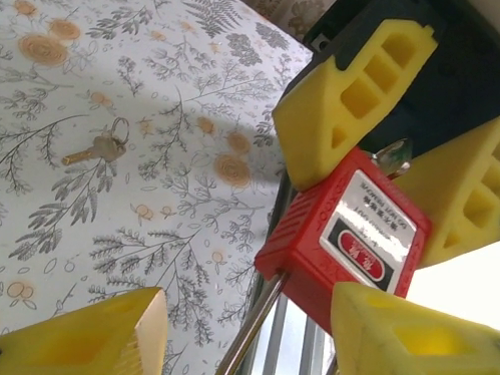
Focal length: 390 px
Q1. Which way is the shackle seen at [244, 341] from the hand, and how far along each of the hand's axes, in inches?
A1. It needs 0.1 inches left, 0.1 inches down and 0.3 inches back.

